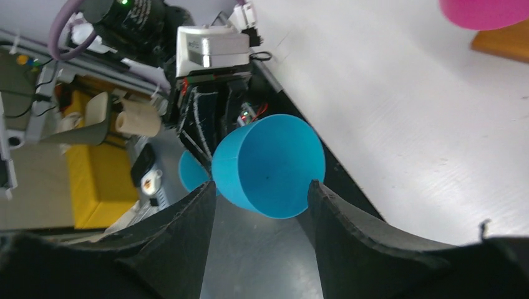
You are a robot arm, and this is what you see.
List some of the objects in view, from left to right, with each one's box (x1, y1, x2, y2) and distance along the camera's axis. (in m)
- white paper roll: [116, 99, 162, 137]; 0.804 m
- brown wooden board: [472, 20, 529, 63]; 0.330 m

